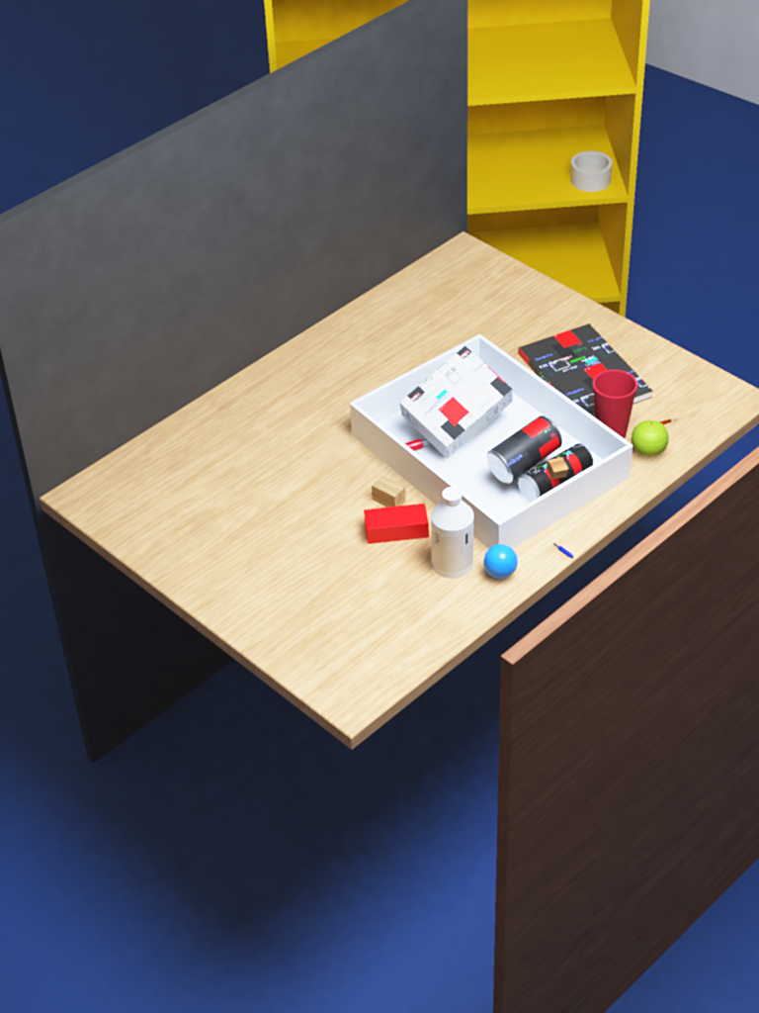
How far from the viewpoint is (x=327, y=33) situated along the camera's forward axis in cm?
401.3

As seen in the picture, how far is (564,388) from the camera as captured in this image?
3275mm

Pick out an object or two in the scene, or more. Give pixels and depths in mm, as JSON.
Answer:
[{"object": "can", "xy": [542, 479], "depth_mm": 3048}]

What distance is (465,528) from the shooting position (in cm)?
288.9

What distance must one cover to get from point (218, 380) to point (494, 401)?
0.54 metres

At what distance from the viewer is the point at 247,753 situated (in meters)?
3.63

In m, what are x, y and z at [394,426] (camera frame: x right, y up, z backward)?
(0.027, 0.143, -3.232)

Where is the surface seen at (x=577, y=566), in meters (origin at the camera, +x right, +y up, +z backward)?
(0.330, -0.100, -3.000)

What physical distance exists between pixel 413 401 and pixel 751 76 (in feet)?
8.60

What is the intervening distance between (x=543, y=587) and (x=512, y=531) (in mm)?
106

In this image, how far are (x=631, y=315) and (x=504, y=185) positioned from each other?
2.319 ft

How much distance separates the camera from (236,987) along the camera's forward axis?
324.3 centimetres

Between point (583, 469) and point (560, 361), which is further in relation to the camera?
point (560, 361)

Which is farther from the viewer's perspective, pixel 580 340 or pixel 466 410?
pixel 580 340

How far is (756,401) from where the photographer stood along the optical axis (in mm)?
3256

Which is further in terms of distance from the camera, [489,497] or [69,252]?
[489,497]

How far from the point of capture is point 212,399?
130.24 inches

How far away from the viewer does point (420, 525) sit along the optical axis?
300.6 cm
